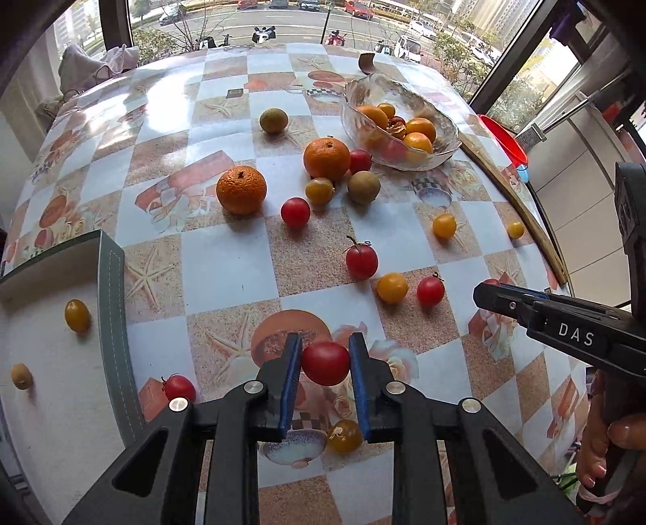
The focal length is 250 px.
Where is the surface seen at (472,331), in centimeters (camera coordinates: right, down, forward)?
(12.6, 4.8, 18.3)

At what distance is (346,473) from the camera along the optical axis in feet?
0.430

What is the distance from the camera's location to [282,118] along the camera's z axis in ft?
0.650

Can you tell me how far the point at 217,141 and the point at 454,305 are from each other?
262mm

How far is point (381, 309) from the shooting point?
0.574ft

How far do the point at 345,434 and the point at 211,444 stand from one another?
0.079 m

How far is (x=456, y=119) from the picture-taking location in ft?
0.978

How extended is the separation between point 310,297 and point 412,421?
116 millimetres

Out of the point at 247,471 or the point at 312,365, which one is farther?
the point at 312,365

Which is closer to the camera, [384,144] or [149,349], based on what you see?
[149,349]

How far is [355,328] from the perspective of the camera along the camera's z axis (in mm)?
167

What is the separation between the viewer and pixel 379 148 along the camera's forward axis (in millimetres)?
189

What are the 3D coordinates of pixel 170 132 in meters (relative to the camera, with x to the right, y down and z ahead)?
(-0.162, -0.151, 0.192)

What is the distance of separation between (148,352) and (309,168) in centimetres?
18.3

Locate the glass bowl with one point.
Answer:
(440, 160)

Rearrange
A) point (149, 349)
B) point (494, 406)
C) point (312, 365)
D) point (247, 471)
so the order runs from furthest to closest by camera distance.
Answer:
point (494, 406) > point (149, 349) > point (312, 365) > point (247, 471)

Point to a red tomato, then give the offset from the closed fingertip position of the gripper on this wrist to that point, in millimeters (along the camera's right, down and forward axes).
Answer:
(325, 362), offset (0, 5, -22)

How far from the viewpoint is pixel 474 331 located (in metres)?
0.184

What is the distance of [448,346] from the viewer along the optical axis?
0.573ft

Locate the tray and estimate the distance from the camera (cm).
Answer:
[111,291], 12.4 cm
